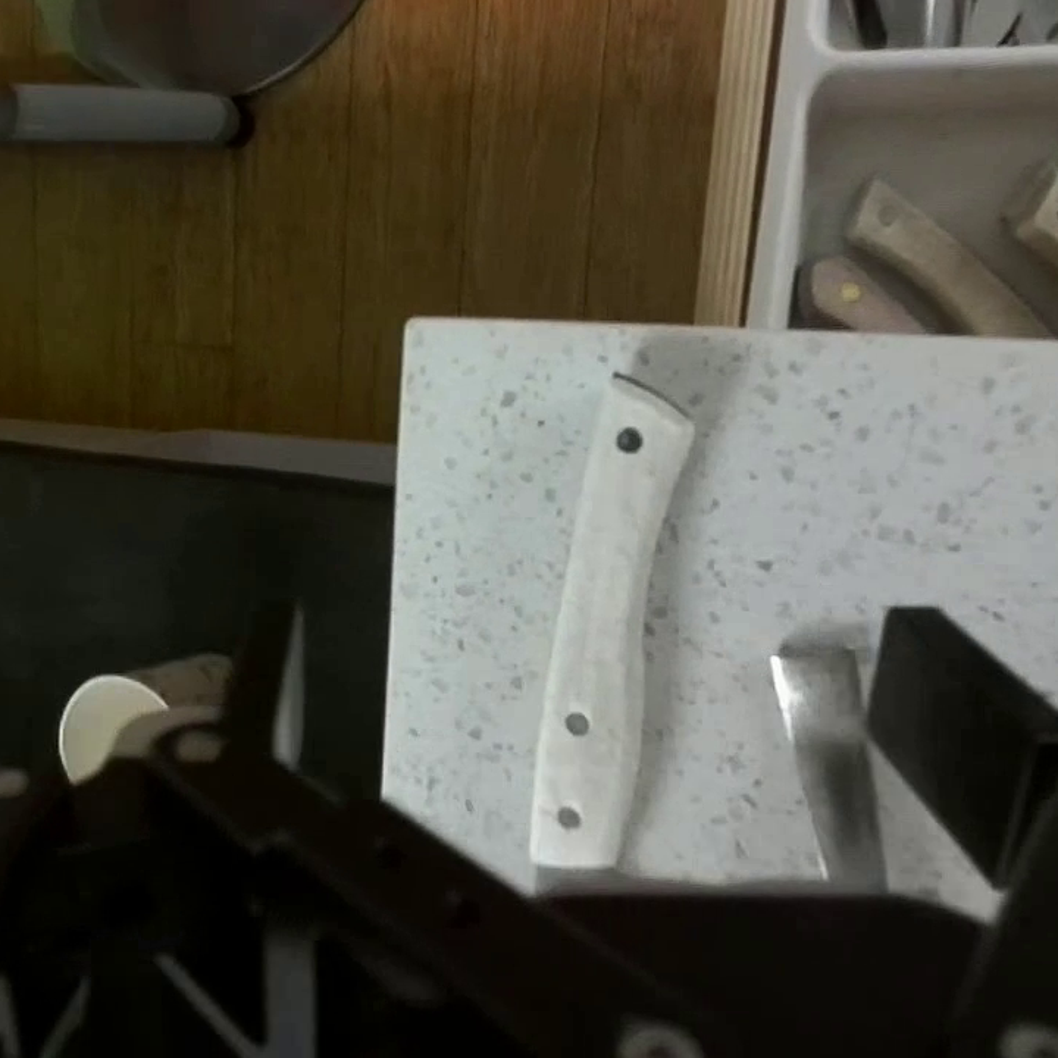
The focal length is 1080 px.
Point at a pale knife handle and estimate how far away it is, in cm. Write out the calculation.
Pixel: (591, 688)
Edges: (567, 866), (647, 390)
Size in pixels = sqrt((647 - 567)^2 + (866 - 390)^2) = 483 px
Actual size: about 12.1 cm
Depth = focal length * actual size / size in pixels = 1080 * 12.1 / 483 = 27.1 cm
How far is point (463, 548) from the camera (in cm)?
26.7
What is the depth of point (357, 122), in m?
1.170
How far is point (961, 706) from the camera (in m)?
0.136
